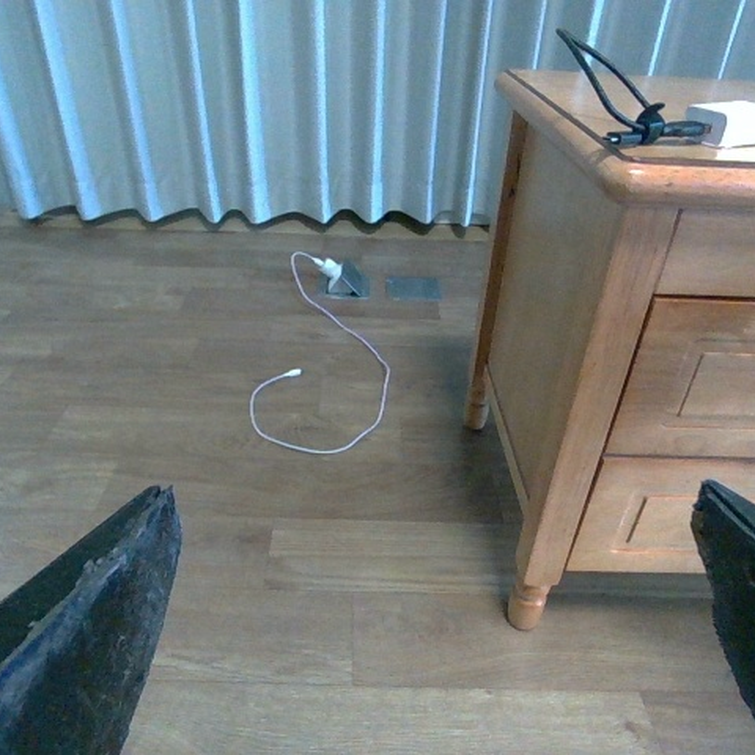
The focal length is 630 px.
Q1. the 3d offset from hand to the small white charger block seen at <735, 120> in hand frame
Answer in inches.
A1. right by 9.2in; up by 0.7in; forward by 14.2in

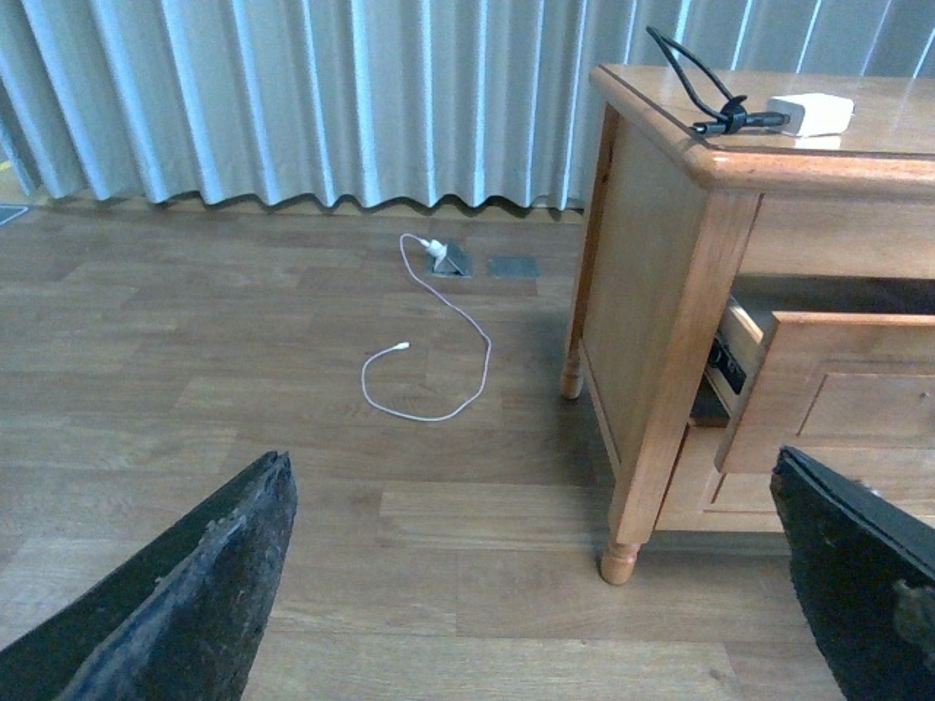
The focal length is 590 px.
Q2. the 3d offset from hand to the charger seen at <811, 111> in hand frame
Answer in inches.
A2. right by 9.2in; up by 0.7in; forward by 14.2in

